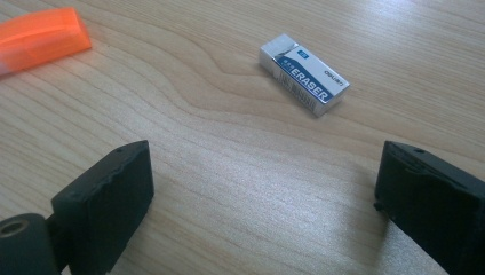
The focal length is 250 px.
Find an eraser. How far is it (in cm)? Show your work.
Pixel: (312, 81)
Edges: (268, 42), (336, 102)
Size in the image = √((336 − 268)² + (102 − 42)²) = 91 px
Real size ≈ 4.4 cm
Depth = focal length × real size / size in the image = 250 × 4.4 / 91 = 12.1 cm
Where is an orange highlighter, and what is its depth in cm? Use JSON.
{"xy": [45, 34], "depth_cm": 12.3}
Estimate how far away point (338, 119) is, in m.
0.115
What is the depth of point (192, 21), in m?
0.147
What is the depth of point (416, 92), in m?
0.122
